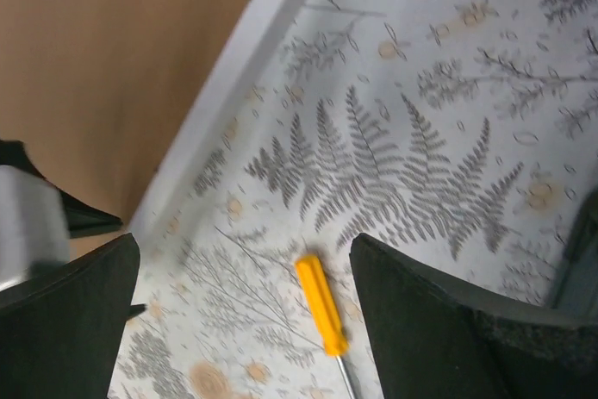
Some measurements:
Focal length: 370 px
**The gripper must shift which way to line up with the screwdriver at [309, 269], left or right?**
Right, that's it.

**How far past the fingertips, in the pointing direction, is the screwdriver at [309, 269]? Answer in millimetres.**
I'd say 35 millimeters.

